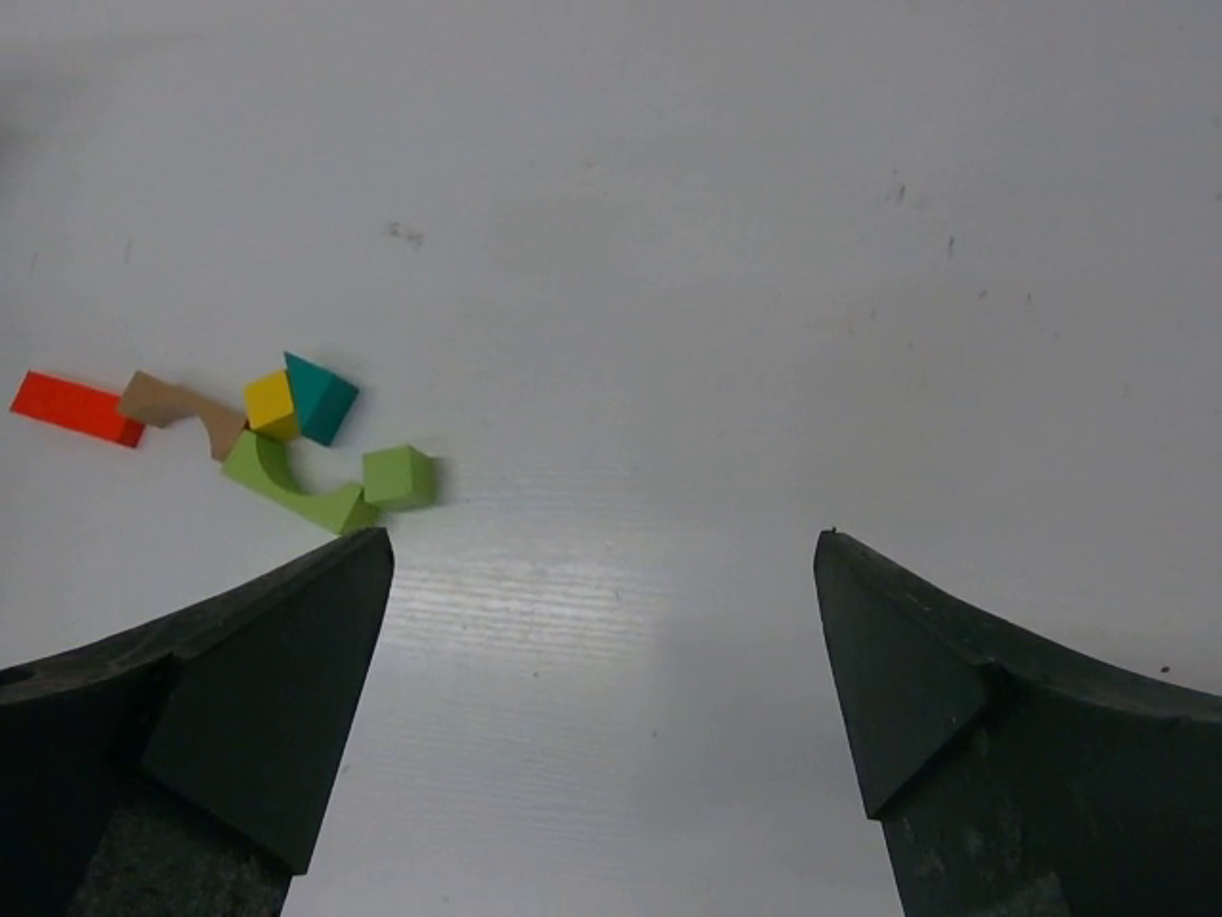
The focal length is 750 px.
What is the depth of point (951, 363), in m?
0.34
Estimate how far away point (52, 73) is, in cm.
48.2
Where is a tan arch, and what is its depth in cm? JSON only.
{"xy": [155, 402], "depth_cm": 38.1}
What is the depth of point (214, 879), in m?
0.09
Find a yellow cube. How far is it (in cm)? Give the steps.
Position in the image: (270, 396)
Opposite edges: (263, 378), (277, 440)
Size in the image = sqrt((277 - 263)**2 + (440 - 378)**2) = 64 px
Physical size ~ 3.1 cm
Depth = focal length * physical size / size in the image = 750 * 3.1 / 64 = 36.3 cm
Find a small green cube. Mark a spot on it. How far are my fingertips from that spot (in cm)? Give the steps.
Where the fingertips would meet: pixel (598, 549), depth ~ 14.9 cm
Small green cube: pixel (401, 476), depth ~ 34.8 cm
Forward = object depth - fingertip depth = 34.8 - 14.9 = 19.9 cm
Right of the fingertips ~ -9.9 cm
Down from the fingertips ~ -0.8 cm
Total distance = sqrt(forward**2 + right**2 + down**2) = sqrt(19.9**2 + (-9.9)**2 + (-0.8)**2) = 22.2 cm
